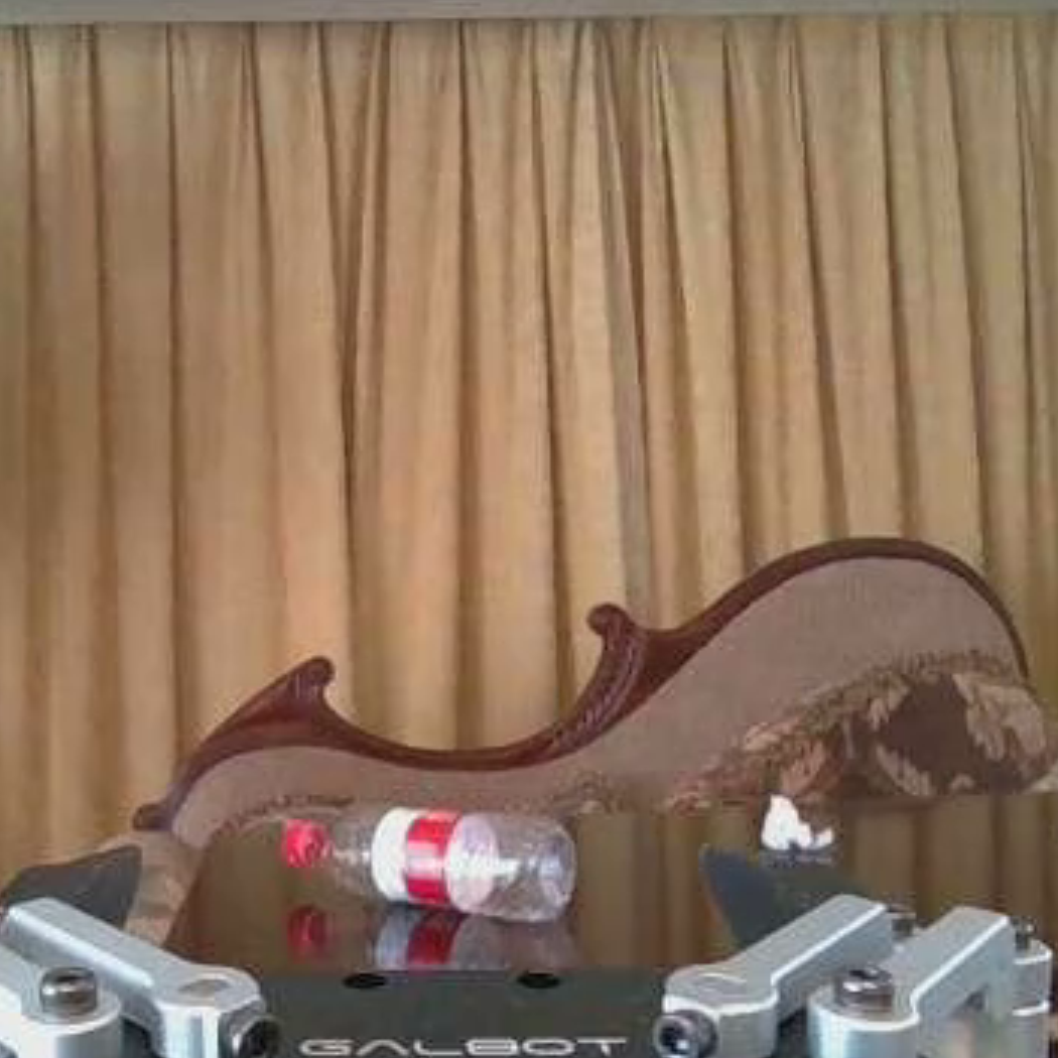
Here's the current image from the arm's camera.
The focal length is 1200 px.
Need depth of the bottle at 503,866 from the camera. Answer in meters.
About 0.722 m
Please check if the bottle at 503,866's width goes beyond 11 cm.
No
